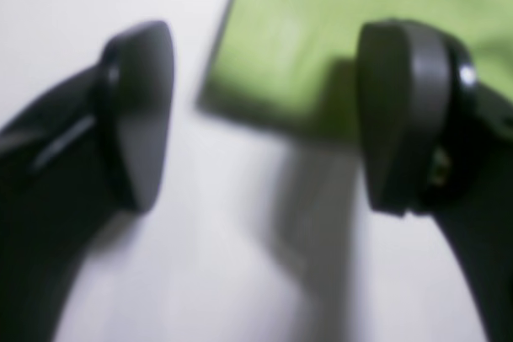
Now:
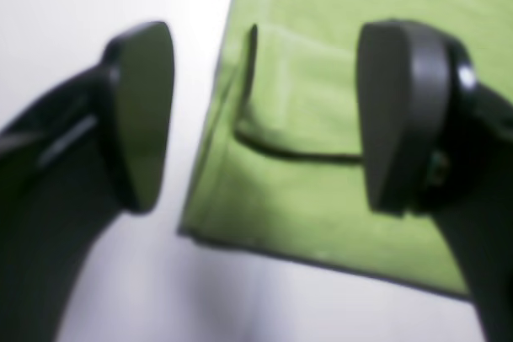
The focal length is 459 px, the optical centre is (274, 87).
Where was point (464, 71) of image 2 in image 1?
on the gripper
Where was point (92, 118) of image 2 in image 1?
on the gripper
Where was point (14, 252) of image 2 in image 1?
on the gripper
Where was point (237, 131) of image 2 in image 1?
out of view
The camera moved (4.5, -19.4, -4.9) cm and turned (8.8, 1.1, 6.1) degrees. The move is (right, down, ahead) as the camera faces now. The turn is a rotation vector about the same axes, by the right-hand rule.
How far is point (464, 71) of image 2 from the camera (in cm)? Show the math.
Match in image 1: it moves with the camera, so can't triangulate
Depth by eye ≈ 8.2 cm
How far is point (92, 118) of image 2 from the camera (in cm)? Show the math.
Match in image 1: it moves with the camera, so can't triangulate
Depth by eye ≈ 8.1 cm
